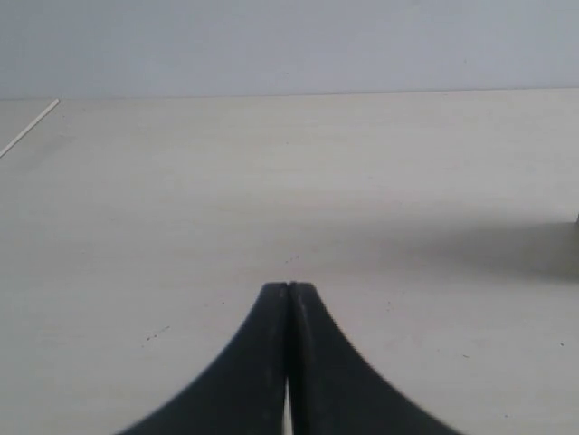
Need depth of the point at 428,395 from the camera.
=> 0.275 m.
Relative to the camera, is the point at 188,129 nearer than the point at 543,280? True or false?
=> False.
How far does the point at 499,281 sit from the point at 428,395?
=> 0.121 m.
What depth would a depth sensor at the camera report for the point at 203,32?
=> 0.598 m.
